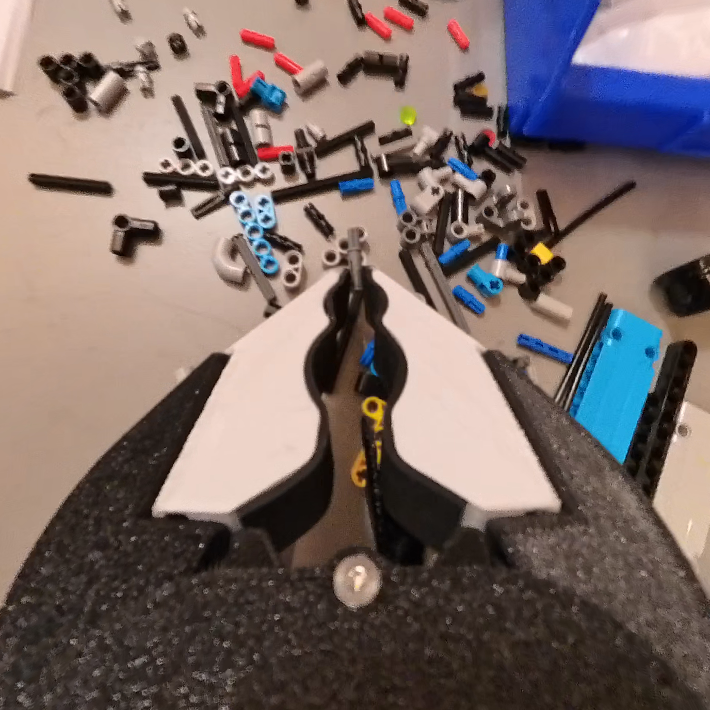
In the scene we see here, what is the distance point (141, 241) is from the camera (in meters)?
0.171

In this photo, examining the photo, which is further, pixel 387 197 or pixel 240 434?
pixel 387 197

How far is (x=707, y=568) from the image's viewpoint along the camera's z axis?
174mm

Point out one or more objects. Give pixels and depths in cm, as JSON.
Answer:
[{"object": "blue bin", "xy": [564, 7], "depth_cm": 13.1}, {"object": "light blue block", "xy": [617, 377], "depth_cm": 17.3}, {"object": "thin dark grey pin", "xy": [354, 248], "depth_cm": 16.1}]

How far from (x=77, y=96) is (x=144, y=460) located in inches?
7.05

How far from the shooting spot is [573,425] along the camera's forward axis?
0.078m

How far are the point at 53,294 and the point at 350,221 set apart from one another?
12.4 cm

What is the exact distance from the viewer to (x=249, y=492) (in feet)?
0.225

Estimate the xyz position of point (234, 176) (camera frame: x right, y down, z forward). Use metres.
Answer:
(-0.052, -0.078, 0.174)

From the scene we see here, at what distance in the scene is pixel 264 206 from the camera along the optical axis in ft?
0.580

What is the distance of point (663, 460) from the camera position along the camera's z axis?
0.170 metres

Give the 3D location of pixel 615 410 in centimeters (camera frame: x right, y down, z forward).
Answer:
(10.7, 2.2, 17.1)

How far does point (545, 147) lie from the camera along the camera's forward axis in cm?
19.3

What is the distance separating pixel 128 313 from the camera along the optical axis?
0.168 meters

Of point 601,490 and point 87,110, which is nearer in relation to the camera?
point 601,490

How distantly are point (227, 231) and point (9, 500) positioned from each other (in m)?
0.126

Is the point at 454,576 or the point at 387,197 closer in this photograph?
the point at 454,576
